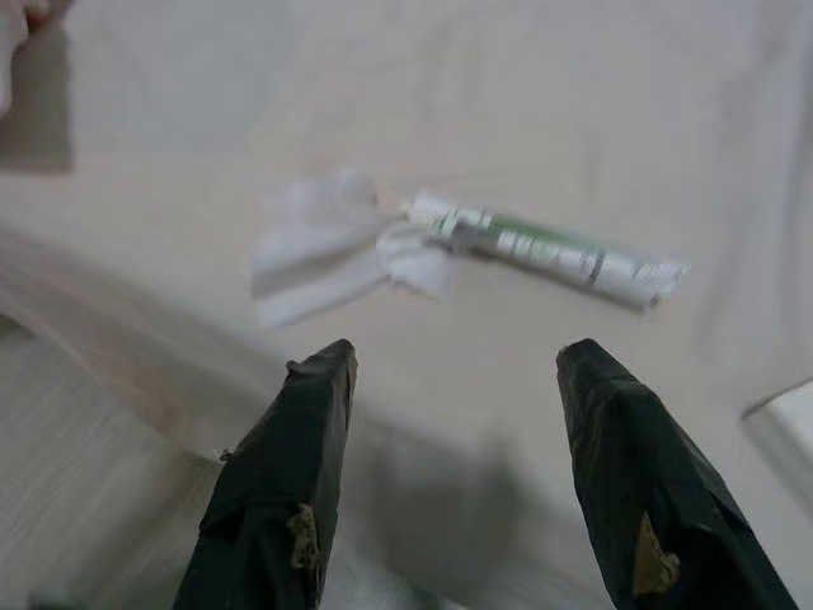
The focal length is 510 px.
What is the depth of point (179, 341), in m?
0.309
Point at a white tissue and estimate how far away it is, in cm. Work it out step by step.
Pixel: (332, 247)
Edges: (252, 258), (420, 227)
Apparent size = √((420 - 252)² + (258 - 227)²) = 171 px
Physical size ≈ 9.7 cm
Depth = focal length · physical size / apparent size = 510 · 9.7 / 171 = 28.9 cm
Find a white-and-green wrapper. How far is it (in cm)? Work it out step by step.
Pixel: (633, 278)
Edges: (410, 217), (673, 289)
Apparent size = √((673 - 410)² + (289 - 217)²) = 273 px
Physical size ≈ 14.4 cm
Depth = focal length · physical size / apparent size = 510 · 14.4 / 273 = 26.9 cm
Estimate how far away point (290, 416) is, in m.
0.075
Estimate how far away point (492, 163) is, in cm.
31.7
